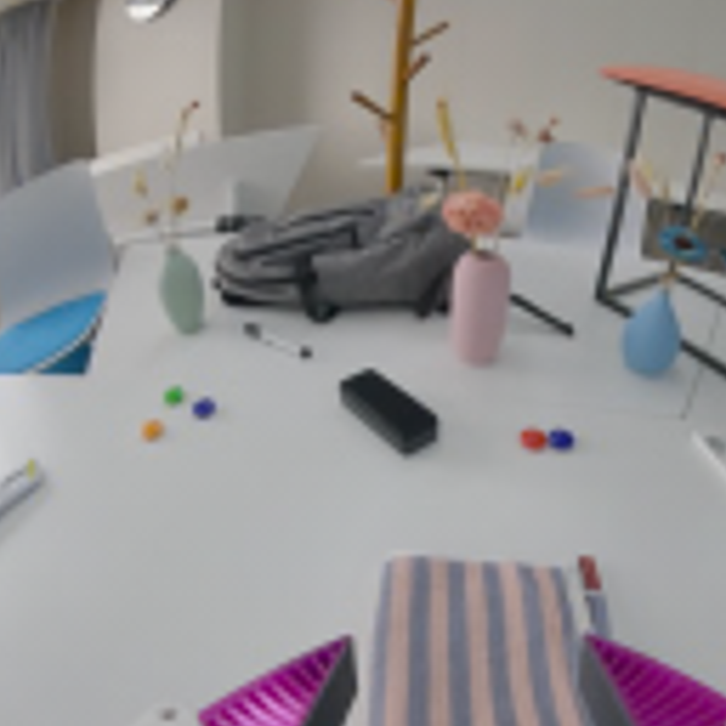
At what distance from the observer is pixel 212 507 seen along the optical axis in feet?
1.590

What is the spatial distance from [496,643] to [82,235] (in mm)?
1373

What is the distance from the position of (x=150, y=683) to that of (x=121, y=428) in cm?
36.8

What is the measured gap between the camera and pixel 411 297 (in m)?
0.798

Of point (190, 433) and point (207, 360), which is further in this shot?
point (207, 360)

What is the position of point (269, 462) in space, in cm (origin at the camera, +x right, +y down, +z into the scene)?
(-10.6, 10.5, 53.7)

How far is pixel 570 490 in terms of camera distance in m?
0.473

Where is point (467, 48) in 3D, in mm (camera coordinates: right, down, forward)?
(439, -1753, 2258)

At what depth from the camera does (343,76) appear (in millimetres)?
2473

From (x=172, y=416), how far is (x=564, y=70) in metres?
2.610

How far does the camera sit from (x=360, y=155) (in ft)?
8.931

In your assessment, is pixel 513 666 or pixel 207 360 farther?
pixel 207 360

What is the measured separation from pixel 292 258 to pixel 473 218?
35.5 centimetres

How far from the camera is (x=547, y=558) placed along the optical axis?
403mm

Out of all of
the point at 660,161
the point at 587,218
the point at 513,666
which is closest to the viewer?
the point at 513,666

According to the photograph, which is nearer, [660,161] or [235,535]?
[235,535]

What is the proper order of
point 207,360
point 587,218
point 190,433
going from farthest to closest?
1. point 587,218
2. point 207,360
3. point 190,433

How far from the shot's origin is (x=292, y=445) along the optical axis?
561 mm

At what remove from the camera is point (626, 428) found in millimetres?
553

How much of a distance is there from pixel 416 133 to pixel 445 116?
2.283 metres

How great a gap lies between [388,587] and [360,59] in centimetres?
278.2

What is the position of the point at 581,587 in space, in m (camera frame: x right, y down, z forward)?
(0.184, 0.190, 0.364)

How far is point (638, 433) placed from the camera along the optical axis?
0.542 meters
